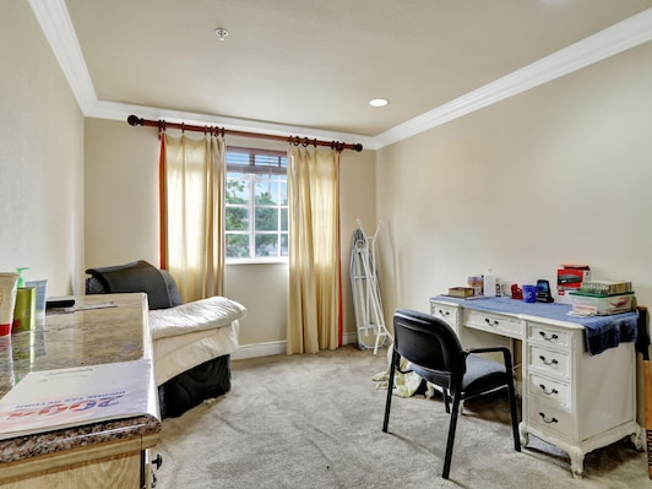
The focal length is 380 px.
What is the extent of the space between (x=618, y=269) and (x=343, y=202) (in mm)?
2771

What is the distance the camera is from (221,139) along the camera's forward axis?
3.81 m

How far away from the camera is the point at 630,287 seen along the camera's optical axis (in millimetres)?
2114

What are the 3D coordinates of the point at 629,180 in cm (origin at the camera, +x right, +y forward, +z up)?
(176, 214, 37)

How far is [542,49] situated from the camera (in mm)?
2382

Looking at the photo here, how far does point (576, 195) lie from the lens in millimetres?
2417

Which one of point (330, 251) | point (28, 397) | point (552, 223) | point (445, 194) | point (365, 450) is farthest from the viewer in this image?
point (330, 251)

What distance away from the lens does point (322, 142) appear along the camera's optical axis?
13.8ft

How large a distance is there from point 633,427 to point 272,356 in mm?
3003

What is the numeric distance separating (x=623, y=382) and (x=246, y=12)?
2878 mm

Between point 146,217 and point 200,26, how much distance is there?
6.41 ft

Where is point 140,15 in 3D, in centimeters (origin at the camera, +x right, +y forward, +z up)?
(-100, 211, 124)

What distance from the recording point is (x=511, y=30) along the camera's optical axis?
2.17 meters

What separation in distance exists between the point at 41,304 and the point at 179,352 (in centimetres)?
126

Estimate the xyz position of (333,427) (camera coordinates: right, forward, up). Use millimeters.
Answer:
(54, 2438, -1159)

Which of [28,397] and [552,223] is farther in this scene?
[552,223]

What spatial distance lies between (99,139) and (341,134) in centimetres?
235

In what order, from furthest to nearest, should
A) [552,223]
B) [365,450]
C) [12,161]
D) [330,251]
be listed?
[330,251] > [552,223] > [365,450] > [12,161]

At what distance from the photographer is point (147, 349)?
40.5 inches

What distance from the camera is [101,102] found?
11.1 ft

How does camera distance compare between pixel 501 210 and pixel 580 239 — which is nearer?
pixel 580 239

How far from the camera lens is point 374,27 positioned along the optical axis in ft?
7.16

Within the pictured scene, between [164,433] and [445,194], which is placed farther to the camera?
[445,194]
